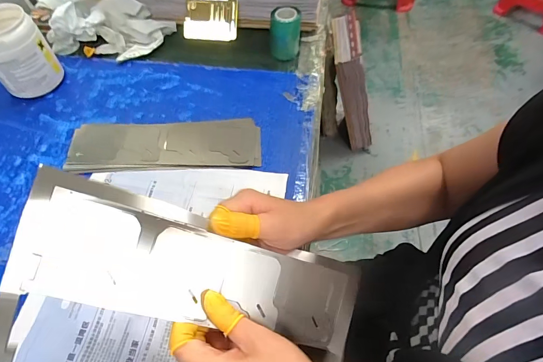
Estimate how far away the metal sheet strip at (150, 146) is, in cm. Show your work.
Opposite edges: (68, 149), (260, 143)
True span ≈ 28.4 cm
Apparent span = √((260 − 68)² + (149 − 143)²) = 192 px
Focal length ≈ 320 px
Distance from the camera = focal length × true span ÷ apparent span = 320 × 28.4 ÷ 192 = 47.3 cm
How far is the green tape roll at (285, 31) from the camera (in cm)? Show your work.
Opposite edges: (286, 6), (283, 61)
True span ≈ 9.3 cm
Apparent span = √((286 − 283)² + (61 − 6)²) = 55 px
Distance from the camera = focal length × true span ÷ apparent span = 320 × 9.3 ÷ 55 = 54.1 cm
